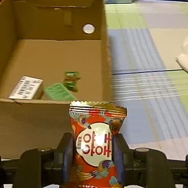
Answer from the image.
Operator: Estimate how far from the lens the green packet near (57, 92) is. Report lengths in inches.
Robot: 14.6 inches.
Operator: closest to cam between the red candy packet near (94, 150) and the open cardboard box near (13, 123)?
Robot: The red candy packet.
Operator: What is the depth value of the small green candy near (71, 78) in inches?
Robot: 18.2 inches.
